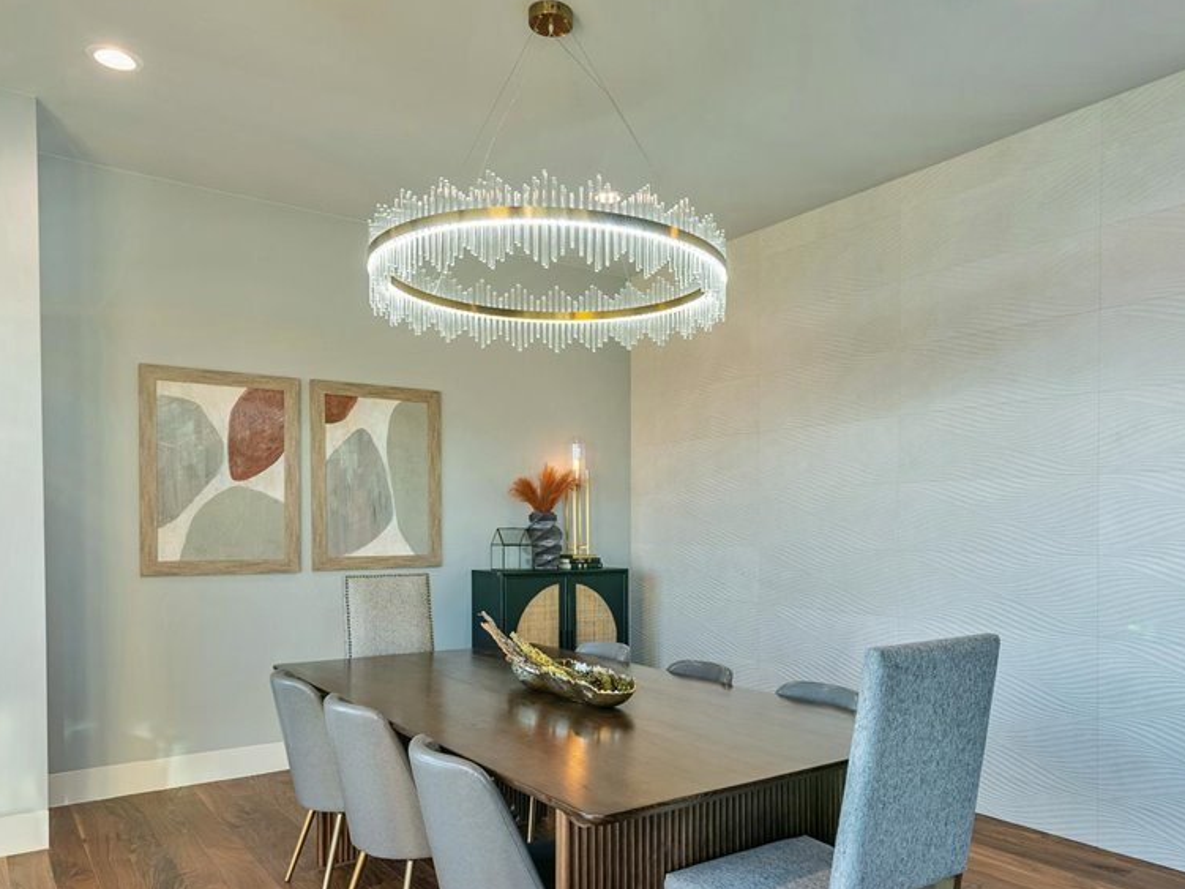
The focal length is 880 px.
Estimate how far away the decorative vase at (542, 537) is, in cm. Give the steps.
Edges: (545, 512), (545, 569)
Physical span ~ 34.4 cm
Span in pixels = 569 - 512 = 57 px
Distance from the camera = focal length * physical span / span in pixels = 880 * 34.4 / 57 = 531.1 cm
